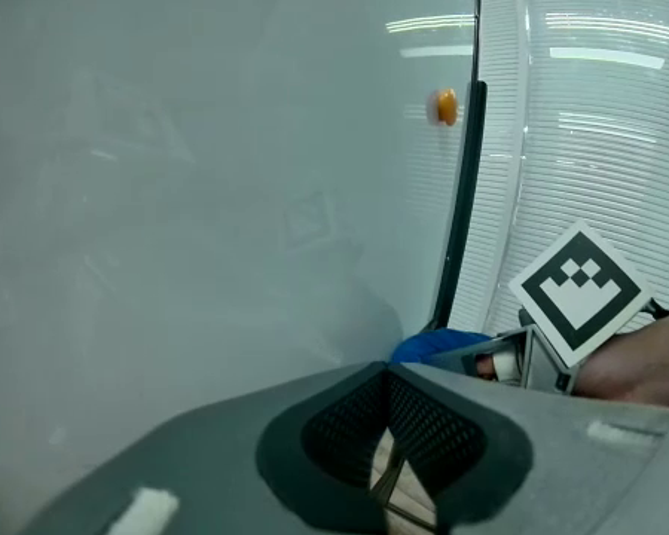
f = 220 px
A string stretched from the spot at pixel [454, 244] to the spot at pixel [336, 390] would measure 25cm.
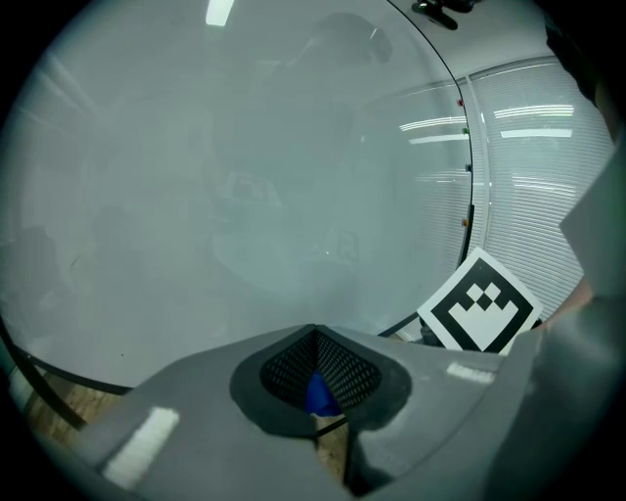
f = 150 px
A string stretched from the spot at pixel [212, 360] to the spot at pixel [339, 366] would measure 7cm.
